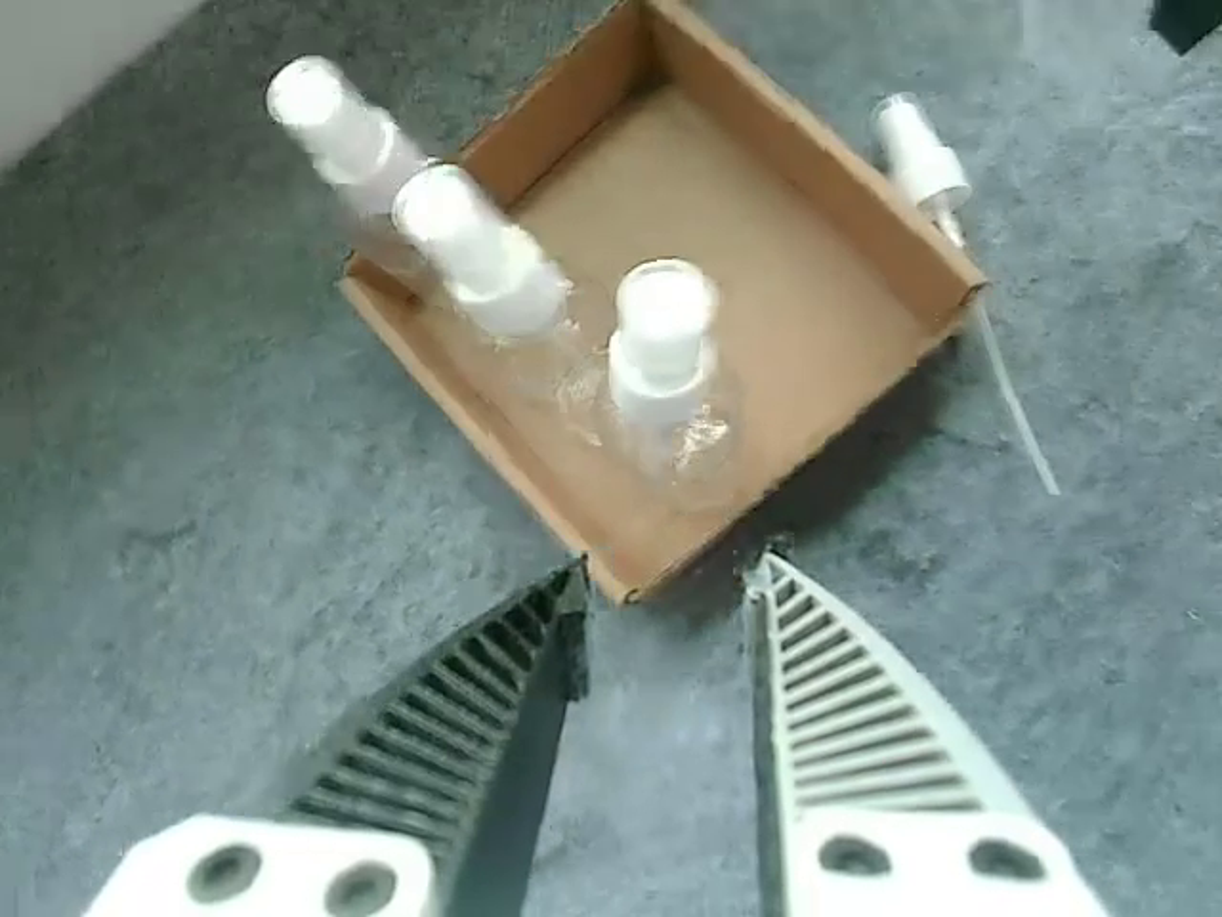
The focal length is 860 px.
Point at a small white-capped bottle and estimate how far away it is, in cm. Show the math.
Location: (503, 281)
Opposite edges: (462, 314), (543, 250)
Span in pixels = √((543 − 462)² + (314 − 250)²) = 103 px
True span ≈ 2.5 cm
Distance = focal length × true span ÷ span in pixels = 860 × 2.5 ÷ 103 = 20.9 cm
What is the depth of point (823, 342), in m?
0.308
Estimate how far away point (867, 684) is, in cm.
10.0
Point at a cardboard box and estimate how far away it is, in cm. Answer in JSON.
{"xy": [652, 144], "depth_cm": 33.2}
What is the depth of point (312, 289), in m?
0.351
